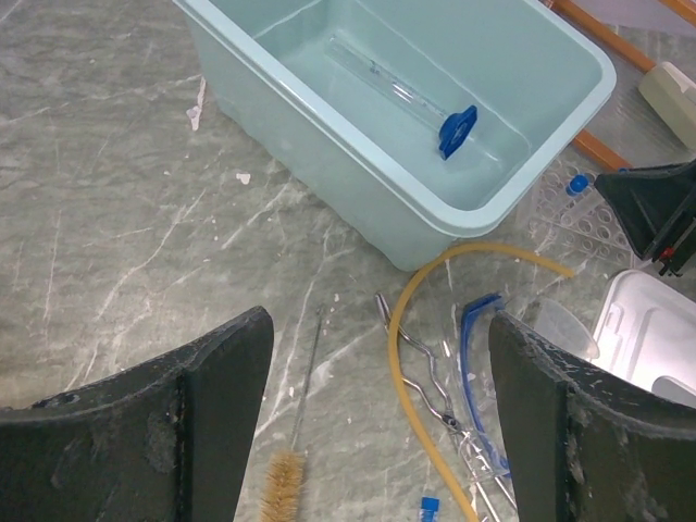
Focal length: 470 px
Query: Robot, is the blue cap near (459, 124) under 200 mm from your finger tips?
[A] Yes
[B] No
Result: [B]
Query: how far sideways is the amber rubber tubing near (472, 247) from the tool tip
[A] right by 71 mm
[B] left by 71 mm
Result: [A]
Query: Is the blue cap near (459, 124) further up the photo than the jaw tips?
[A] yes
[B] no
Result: [A]
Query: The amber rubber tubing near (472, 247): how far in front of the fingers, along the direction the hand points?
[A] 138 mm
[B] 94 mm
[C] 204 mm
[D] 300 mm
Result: [C]
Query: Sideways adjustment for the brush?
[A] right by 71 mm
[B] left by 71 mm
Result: [B]
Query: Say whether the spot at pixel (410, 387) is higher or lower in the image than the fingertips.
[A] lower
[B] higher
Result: [A]
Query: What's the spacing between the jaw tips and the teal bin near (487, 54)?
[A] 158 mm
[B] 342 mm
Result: [B]
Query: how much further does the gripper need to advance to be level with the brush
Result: 14 mm
